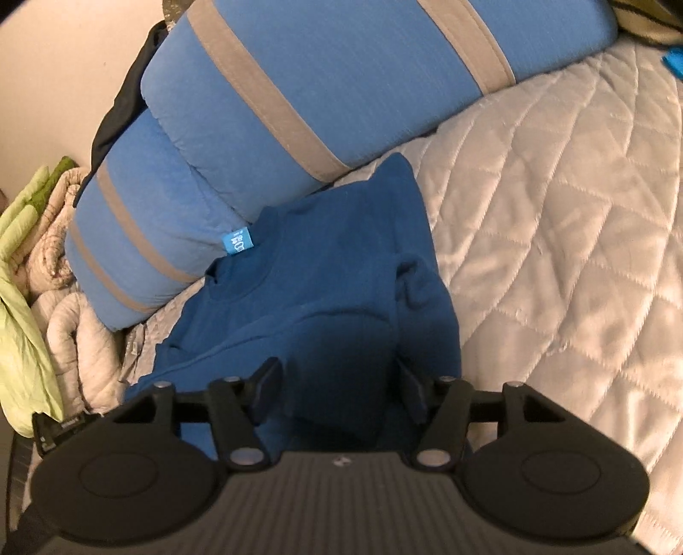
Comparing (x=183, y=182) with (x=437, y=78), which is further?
(x=183, y=182)

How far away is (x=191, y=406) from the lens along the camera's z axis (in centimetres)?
8.4

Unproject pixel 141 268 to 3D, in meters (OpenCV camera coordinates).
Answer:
(-0.396, -0.038, 0.549)

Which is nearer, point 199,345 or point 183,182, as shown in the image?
point 199,345

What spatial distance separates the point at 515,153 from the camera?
19.1 cm

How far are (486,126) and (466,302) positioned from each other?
149 mm

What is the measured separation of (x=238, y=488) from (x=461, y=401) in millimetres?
61

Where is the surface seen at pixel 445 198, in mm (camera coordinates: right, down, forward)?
(82, -69, 234)

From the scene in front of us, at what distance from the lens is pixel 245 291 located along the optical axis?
383mm

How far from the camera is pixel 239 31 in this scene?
252 millimetres

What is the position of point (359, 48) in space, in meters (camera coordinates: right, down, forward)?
(0.018, -0.228, 0.243)

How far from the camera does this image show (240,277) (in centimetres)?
40.4

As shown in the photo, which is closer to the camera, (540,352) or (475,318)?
(540,352)

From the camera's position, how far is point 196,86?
1.020 ft

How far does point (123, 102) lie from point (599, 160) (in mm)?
656

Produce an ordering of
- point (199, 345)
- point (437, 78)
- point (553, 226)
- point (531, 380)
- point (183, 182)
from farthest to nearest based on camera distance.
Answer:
1. point (183, 182)
2. point (199, 345)
3. point (437, 78)
4. point (553, 226)
5. point (531, 380)

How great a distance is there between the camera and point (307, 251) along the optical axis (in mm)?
327

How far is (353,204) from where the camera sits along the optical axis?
11.63 inches

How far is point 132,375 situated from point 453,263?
75.7cm

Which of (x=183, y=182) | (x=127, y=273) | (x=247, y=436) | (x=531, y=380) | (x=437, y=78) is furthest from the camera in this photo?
(x=127, y=273)

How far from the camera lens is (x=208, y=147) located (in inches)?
14.51

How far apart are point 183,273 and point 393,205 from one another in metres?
0.46

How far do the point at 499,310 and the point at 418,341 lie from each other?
0.186 ft
